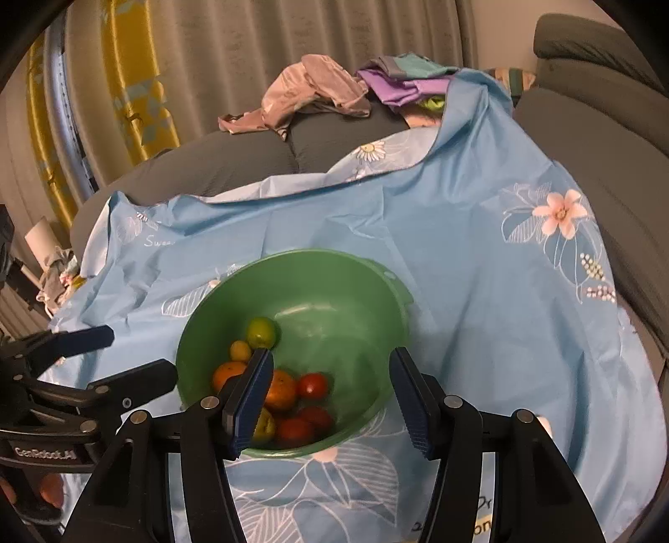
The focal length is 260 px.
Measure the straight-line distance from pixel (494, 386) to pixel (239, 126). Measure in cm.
roughly 68.8 centimetres
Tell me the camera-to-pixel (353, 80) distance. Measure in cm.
I'd say 40.9 centimetres.
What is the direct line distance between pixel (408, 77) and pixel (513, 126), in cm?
Roughly 25.3 centimetres in a straight line.
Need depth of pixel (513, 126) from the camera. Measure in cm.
38.0 centimetres.
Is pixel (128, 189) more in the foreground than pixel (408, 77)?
No
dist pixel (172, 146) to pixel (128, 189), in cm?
Just about 47.7 centimetres.
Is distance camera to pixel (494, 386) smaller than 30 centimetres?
Yes
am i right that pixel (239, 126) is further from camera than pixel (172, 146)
No
